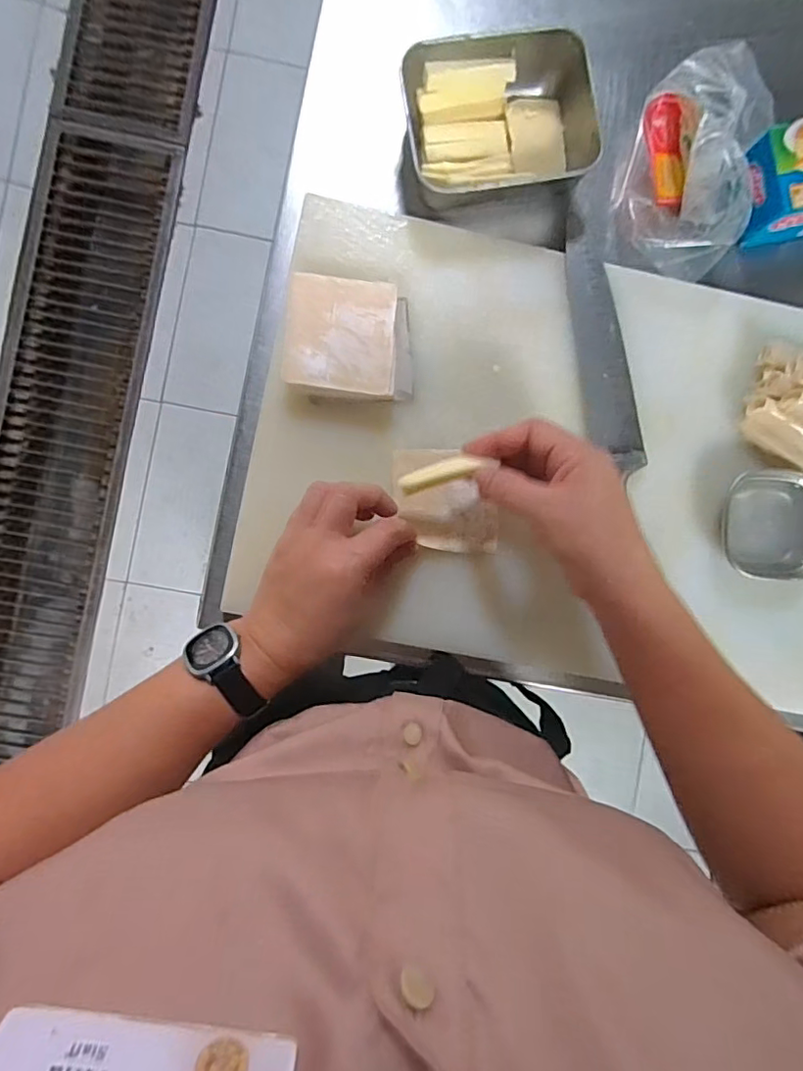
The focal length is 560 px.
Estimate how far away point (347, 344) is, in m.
0.38
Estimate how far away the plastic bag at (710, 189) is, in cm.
41.8
